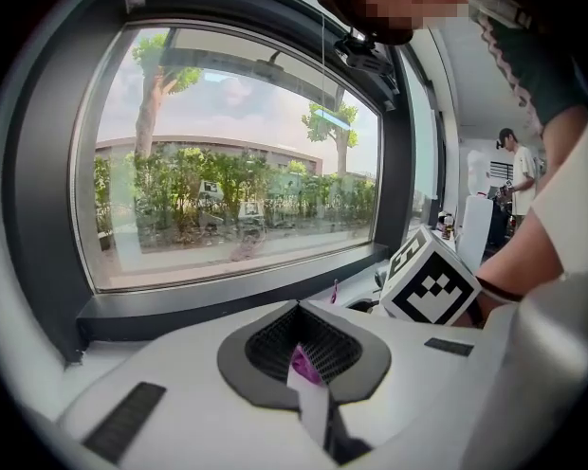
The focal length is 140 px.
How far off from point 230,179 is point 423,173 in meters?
1.48

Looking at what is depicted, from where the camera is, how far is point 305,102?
287 millimetres

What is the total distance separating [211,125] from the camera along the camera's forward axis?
0.21 m

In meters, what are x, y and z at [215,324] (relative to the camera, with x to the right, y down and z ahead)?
(-0.045, 0.052, 0.070)

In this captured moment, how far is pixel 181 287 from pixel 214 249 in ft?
0.32

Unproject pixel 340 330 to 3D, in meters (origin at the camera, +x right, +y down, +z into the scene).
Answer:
(0.024, 0.050, 0.065)

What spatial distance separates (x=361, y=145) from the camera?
43.3 centimetres

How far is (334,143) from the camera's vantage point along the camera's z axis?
36.7 centimetres

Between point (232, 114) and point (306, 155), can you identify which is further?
point (306, 155)

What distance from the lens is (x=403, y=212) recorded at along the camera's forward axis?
456 millimetres

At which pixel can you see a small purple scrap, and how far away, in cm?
(304, 365), 16.3 cm

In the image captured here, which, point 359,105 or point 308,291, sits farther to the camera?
point 359,105

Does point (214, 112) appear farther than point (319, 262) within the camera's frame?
No

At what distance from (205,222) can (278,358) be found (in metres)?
0.26

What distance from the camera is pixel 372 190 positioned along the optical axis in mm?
518

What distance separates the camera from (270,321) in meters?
0.08

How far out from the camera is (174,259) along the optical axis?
0.751ft

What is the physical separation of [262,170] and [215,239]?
17.2 cm
